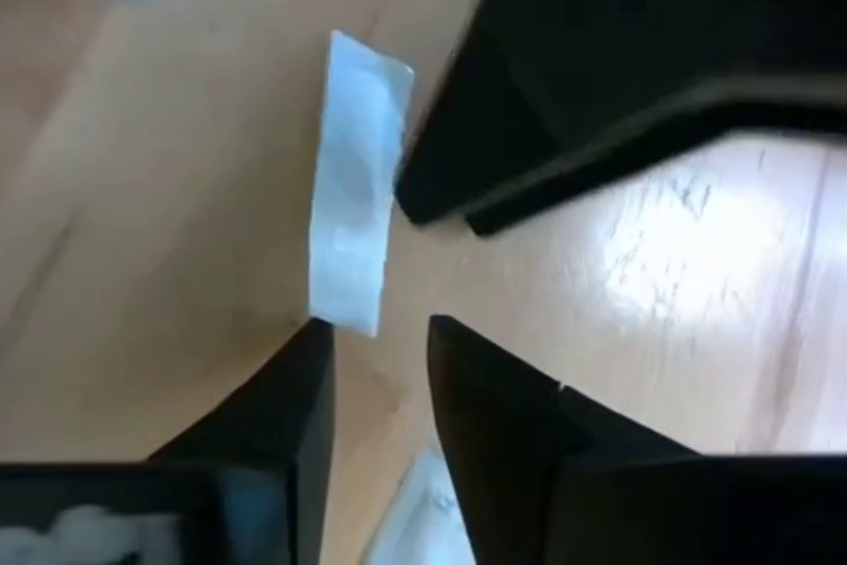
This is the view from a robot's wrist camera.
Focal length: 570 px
The narrow pale strip located at (356,185) lies roughly 34 millimetres from the fingertips.
